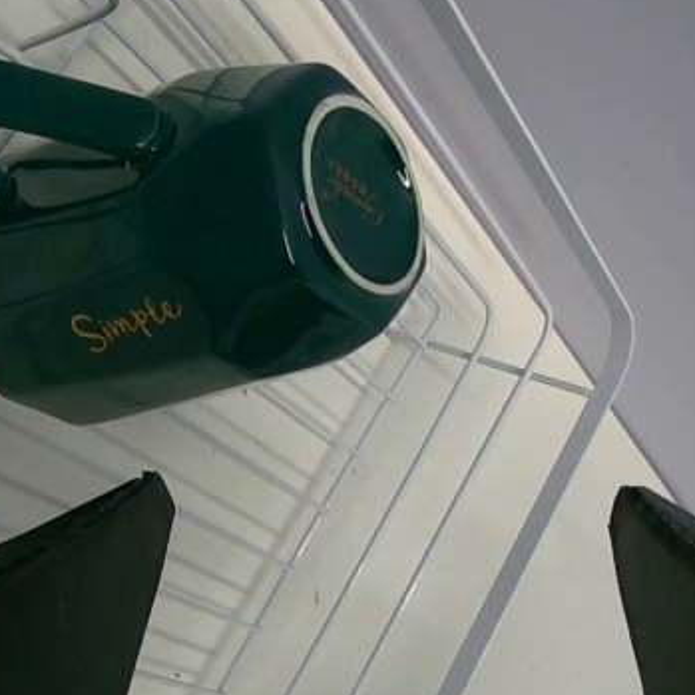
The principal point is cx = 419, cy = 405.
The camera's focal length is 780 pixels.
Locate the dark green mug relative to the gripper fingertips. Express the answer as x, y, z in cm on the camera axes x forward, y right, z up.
[1.1, -3.8, 5.3]
